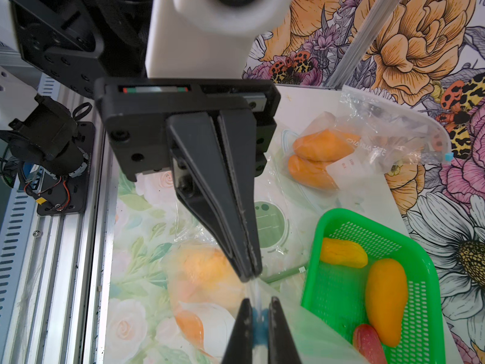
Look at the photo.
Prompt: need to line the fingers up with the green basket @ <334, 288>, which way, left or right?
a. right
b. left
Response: a

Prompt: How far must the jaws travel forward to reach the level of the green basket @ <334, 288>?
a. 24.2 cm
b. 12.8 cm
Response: a

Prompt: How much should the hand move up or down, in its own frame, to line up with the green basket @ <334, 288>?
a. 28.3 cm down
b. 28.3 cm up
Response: a

